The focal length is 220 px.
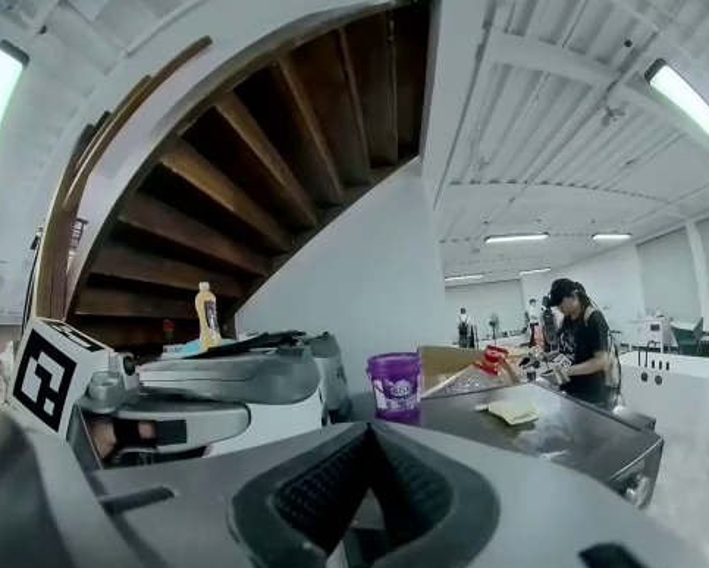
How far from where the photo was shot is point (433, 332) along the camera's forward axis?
5.463 feet

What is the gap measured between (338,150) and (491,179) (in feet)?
6.194

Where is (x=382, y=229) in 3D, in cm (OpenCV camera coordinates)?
(21.7, -43.1, 174.8)

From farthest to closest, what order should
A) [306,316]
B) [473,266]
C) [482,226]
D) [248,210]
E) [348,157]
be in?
[473,266] > [482,226] > [306,316] > [348,157] > [248,210]

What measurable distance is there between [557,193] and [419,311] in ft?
8.684

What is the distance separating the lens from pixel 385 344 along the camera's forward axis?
1623 millimetres

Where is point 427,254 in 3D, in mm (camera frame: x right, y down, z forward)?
(592, -247, 1761)

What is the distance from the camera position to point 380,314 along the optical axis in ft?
5.443

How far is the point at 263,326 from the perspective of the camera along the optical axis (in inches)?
67.71

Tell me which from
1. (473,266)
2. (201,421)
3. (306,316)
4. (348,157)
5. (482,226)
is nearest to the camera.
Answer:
(201,421)

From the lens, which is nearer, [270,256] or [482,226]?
[270,256]

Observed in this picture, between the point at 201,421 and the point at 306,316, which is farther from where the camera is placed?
the point at 306,316

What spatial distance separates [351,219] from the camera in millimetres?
1757

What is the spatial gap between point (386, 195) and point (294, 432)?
175.5cm

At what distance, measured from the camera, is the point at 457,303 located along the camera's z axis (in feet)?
15.427

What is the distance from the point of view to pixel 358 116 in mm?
1139

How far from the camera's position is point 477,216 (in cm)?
308.8

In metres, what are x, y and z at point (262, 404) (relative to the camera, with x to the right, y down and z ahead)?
(-0.195, 0.243, 0.402)

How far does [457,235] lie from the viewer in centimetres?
378.6

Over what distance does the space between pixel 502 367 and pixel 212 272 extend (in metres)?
1.824

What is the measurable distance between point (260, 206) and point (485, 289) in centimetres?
490.2

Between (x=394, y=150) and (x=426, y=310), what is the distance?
49.20 inches

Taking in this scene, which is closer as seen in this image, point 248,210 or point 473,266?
point 248,210
